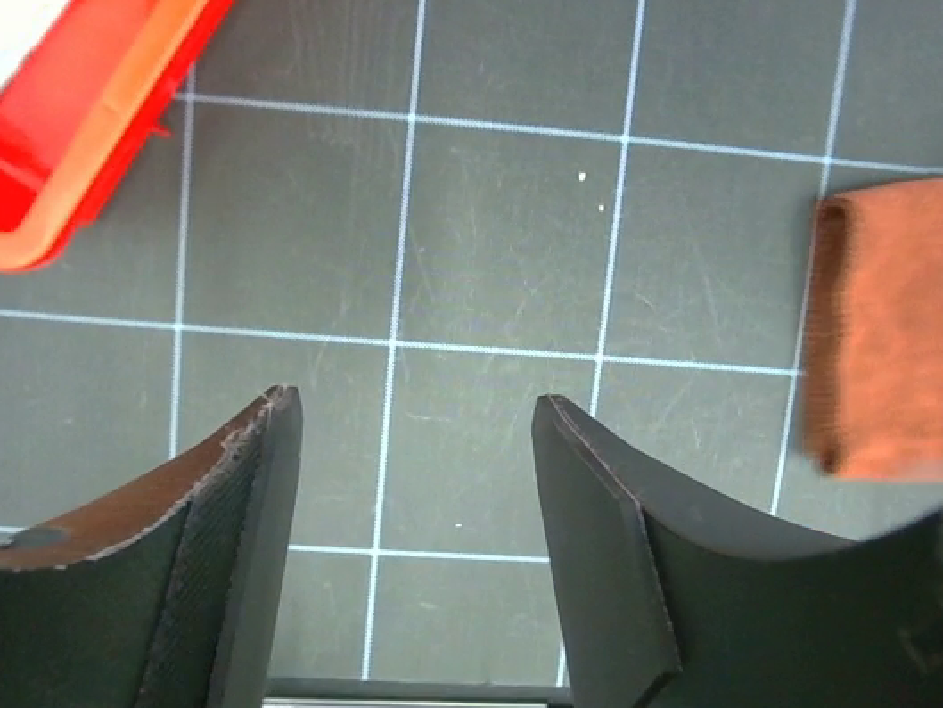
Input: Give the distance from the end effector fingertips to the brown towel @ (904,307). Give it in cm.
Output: 30.8 centimetres
